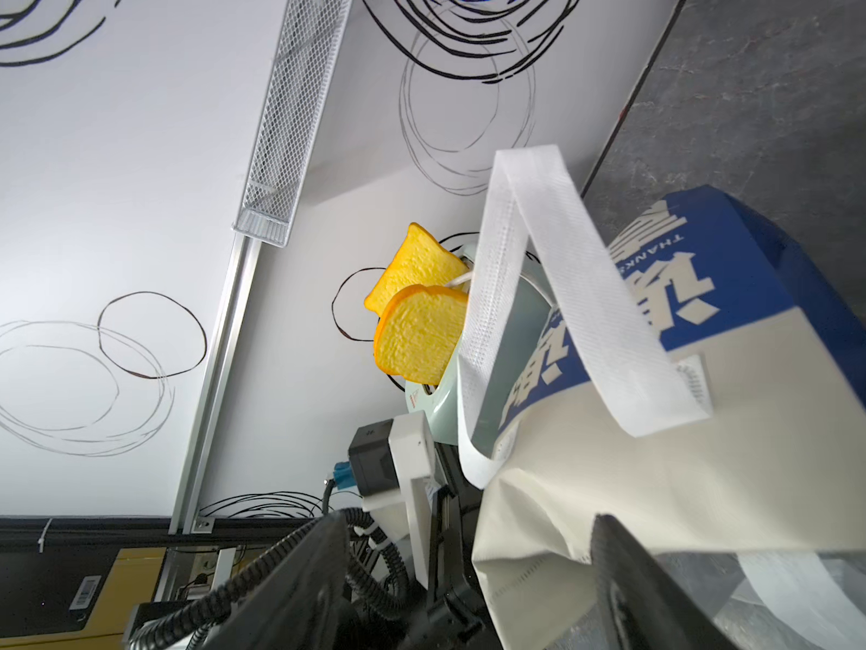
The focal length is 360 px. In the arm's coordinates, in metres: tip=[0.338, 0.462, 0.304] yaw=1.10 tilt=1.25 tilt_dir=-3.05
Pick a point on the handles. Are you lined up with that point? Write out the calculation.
Handles: pixel (573, 294)
Spot straight below the gripper: (649, 533)
Gap right in the image ≈ 0.012 m (as if seen from straight overhead; perspective puts the point's pixel left of the landing spot)
Gap up in the image ≈ 0.073 m
Image right, in the arm's axes = (cos(yaw), sin(yaw)) = (cos(1.10), sin(1.10)) = (0.454, 0.891)
Image up, in the arm's axes = (-sin(yaw), cos(yaw)) = (-0.891, 0.454)
Move = gap right · image right + gap up · image up = 0.012 · (0.454, 0.891) + 0.073 · (-0.891, 0.454) = (-0.060, 0.044) m
Goal = tip + move = (0.338, 0.462) + (-0.060, 0.044) = (0.278, 0.506) m
Distance to move = √((-0.060)² + 0.044²) = 0.074 m
Lined up (within 0.02 m)? 0.074 ≥ 0.02, so no
